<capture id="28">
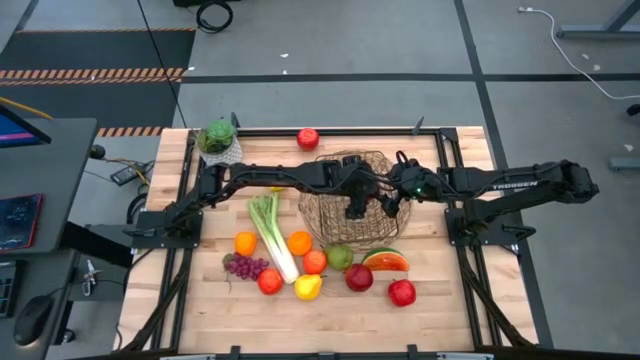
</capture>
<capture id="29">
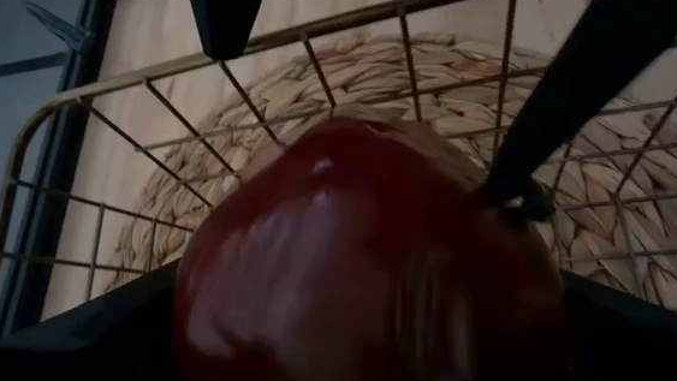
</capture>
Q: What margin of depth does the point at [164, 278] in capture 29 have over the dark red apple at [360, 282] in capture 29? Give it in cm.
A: 2.2 cm
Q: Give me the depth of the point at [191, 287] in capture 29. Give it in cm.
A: 6.9 cm
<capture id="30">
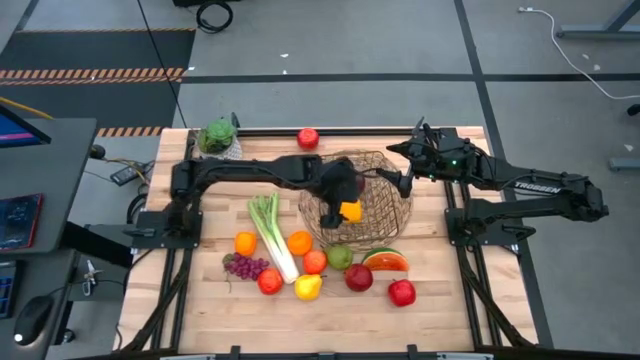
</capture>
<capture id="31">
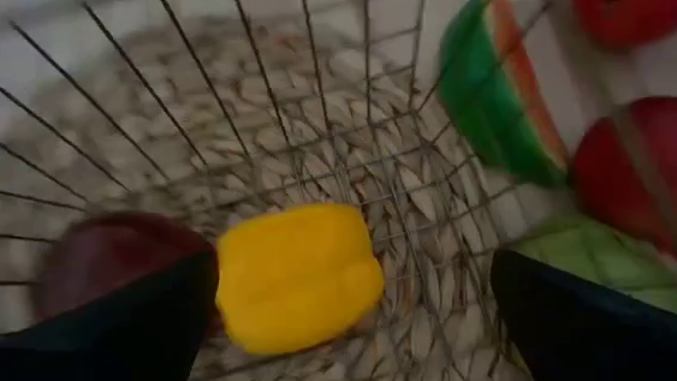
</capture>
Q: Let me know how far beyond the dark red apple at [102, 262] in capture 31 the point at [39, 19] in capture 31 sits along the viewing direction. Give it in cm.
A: 12.6 cm
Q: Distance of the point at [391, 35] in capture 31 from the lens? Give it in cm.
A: 29.4 cm
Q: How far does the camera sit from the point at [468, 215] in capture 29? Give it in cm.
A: 6.6 cm
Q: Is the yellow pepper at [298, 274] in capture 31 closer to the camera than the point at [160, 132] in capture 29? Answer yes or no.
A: yes
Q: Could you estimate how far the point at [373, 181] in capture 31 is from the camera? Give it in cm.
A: 25.8 cm
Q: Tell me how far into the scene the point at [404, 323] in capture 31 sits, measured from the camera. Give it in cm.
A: 23.6 cm
